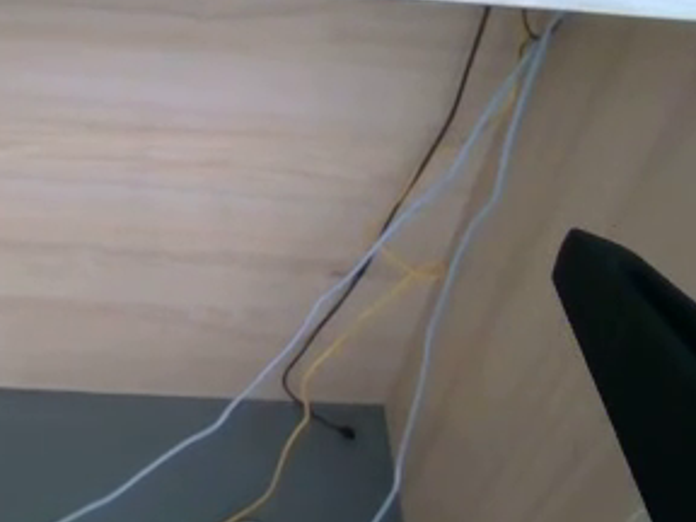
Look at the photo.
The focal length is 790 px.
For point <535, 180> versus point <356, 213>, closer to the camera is point <535, 180>.
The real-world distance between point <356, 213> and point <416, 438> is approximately 38 cm.
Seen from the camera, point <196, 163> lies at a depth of 103 cm.
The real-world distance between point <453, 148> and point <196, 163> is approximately 32 cm.
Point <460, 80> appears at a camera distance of 100 cm.
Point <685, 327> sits 14 cm from the camera.
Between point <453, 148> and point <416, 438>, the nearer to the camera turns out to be point <453, 148>.
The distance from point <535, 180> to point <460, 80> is 15 cm.
